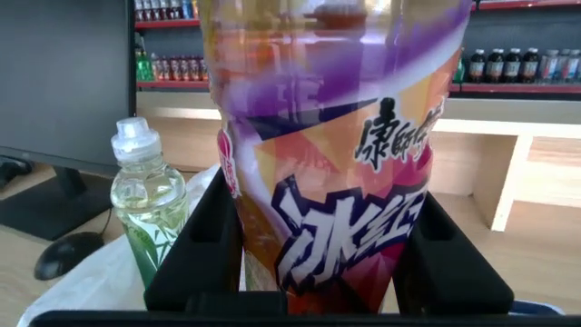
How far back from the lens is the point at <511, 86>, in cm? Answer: ~150.6 centimetres
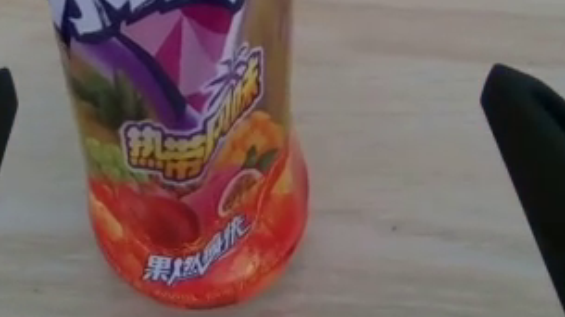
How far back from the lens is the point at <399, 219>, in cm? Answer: ~20.7 centimetres
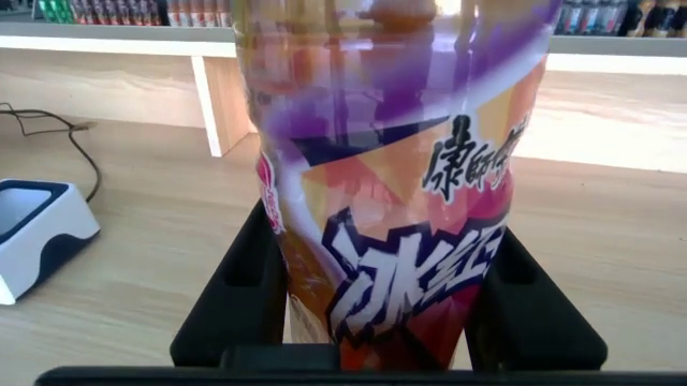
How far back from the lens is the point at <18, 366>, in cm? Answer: ~22.0 centimetres
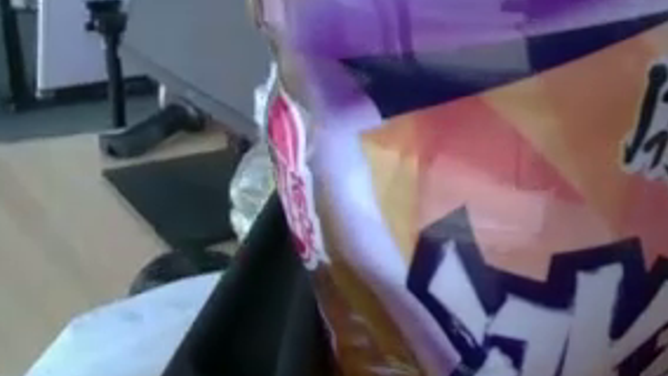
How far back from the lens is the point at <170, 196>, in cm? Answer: ~78.5 centimetres
